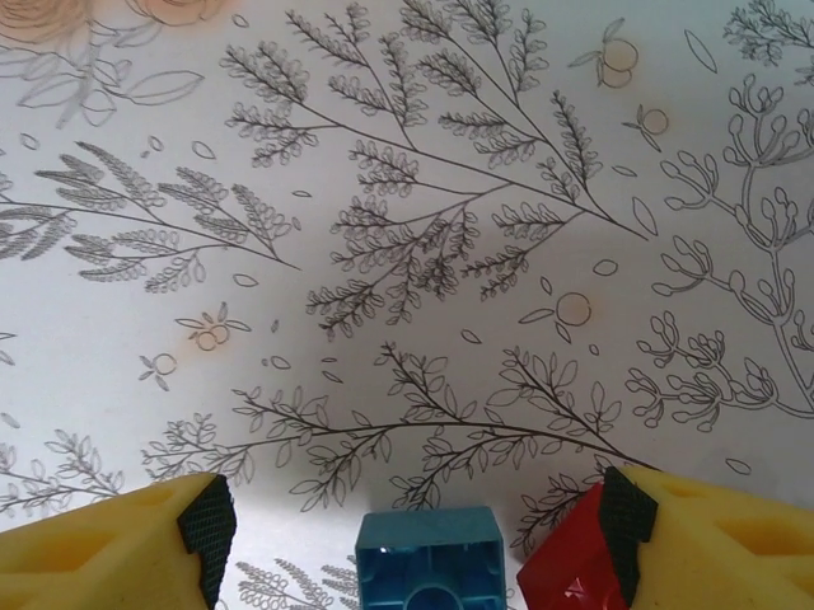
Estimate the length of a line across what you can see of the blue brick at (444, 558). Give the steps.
Actual span: about 3.1 cm
Endpoints: (356, 558), (503, 558)
Apparent span = 503 - 356 = 147 px
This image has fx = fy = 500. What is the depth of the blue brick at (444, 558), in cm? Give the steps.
Depth = focal length * actual span / apparent span = 500 * 3.1 / 147 = 10.5 cm
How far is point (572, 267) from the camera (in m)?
0.130
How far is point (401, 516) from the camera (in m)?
0.125
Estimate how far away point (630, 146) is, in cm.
13.1
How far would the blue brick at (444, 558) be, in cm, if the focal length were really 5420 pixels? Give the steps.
Depth = focal length * actual span / apparent span = 5420 * 3.1 / 147 = 114.3 cm
